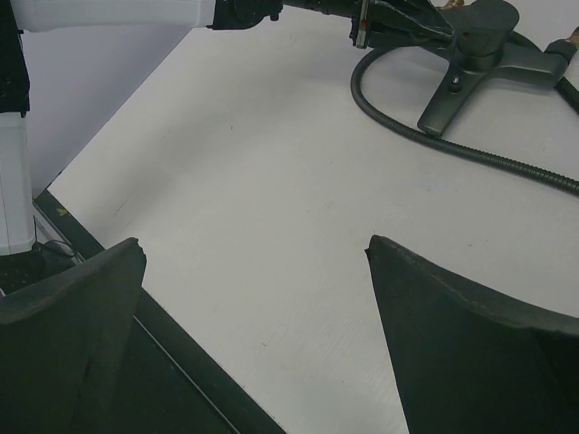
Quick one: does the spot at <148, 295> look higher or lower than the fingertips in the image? lower
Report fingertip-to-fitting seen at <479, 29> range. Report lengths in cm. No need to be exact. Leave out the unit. 40
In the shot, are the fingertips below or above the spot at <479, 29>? below
